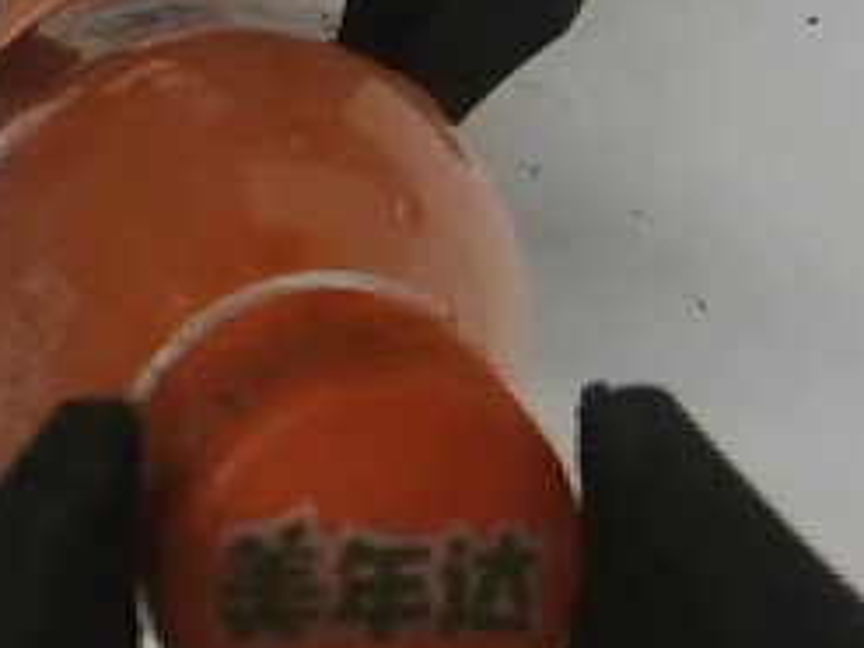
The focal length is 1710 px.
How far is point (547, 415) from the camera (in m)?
0.382
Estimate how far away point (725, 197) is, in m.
0.384
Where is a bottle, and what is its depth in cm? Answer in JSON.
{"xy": [208, 218], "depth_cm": 13.9}
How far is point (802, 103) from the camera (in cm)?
38.4
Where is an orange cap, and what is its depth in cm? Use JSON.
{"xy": [362, 509], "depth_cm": 10.9}
